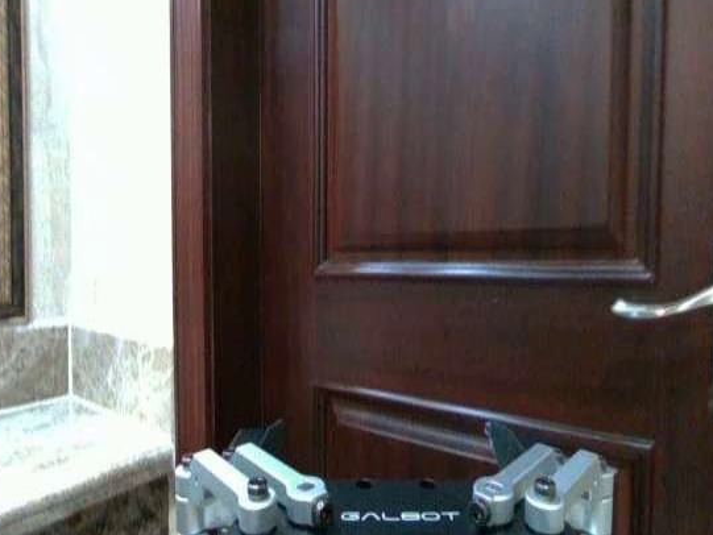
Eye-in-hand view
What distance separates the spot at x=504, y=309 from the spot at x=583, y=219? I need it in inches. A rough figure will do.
4
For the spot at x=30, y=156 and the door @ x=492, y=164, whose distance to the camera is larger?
spot at x=30, y=156
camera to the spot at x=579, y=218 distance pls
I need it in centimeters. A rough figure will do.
46
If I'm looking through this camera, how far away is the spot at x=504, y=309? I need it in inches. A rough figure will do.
20
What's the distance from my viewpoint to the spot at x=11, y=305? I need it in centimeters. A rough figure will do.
79
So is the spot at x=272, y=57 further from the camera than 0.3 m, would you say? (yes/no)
Yes.
